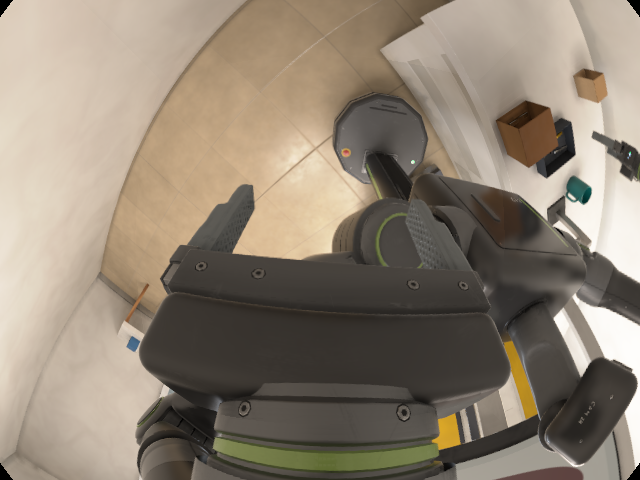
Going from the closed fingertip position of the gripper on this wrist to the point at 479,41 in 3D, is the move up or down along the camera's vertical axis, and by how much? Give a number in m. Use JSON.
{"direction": "up", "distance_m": 0.462}

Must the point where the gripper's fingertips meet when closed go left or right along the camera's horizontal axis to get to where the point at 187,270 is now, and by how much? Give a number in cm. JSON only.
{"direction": "left", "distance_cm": 5.3}

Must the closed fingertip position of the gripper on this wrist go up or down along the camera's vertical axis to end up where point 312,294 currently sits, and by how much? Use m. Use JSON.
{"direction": "down", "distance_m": 0.042}

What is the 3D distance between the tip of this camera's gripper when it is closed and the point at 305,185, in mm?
1450

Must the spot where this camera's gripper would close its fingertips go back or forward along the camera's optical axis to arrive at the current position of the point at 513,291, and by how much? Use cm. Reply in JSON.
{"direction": "forward", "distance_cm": 3.6}

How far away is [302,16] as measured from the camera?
2.918 feet

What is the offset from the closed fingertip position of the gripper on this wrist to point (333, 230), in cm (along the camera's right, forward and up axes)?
(9.4, 162.5, 4.6)

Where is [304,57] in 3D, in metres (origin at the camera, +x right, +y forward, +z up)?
(-0.088, 1.053, 1.036)

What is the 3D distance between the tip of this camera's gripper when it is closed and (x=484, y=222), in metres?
0.218

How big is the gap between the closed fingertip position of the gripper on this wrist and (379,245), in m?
0.077

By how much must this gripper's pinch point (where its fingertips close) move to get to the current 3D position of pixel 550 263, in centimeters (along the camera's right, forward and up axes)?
(28.6, 3.5, -5.6)

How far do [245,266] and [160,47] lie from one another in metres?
1.324

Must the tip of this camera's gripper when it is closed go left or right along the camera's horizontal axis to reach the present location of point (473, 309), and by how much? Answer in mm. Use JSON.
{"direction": "right", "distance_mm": 43}

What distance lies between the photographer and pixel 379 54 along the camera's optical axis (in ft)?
3.343

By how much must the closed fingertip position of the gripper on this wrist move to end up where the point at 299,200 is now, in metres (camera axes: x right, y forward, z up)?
(-0.153, 1.476, 0.252)

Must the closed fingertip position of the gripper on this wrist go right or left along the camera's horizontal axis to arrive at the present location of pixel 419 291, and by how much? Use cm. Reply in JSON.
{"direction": "right", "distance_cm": 2.4}

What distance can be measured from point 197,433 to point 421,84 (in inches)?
54.02

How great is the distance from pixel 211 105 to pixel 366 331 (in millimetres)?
1615

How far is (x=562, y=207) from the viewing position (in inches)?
22.46

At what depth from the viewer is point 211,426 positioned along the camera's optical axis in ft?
0.561
